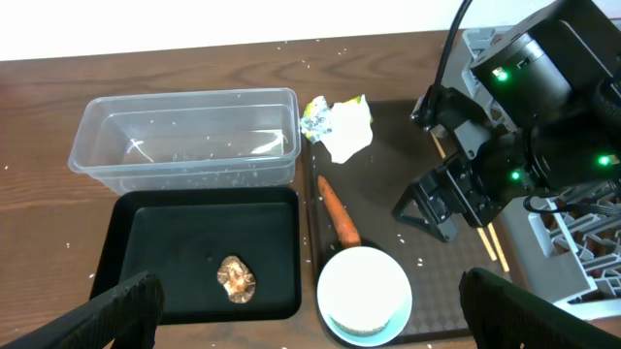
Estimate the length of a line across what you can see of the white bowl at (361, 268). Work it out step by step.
Physical size ≈ 12.0 cm
Opposite edges: (317, 297), (411, 297)
Apparent size = 411 − 317 = 94 px
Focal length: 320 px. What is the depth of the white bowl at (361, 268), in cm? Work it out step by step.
Distance from the camera = focal length × physical size / apparent size = 320 × 12.0 / 94 = 40.9 cm
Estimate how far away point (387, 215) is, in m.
0.497
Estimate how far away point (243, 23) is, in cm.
65.1
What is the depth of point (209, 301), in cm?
43.1
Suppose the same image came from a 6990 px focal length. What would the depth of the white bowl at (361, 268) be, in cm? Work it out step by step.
Distance from the camera = focal length × physical size / apparent size = 6990 × 12.0 / 94 = 892.3 cm
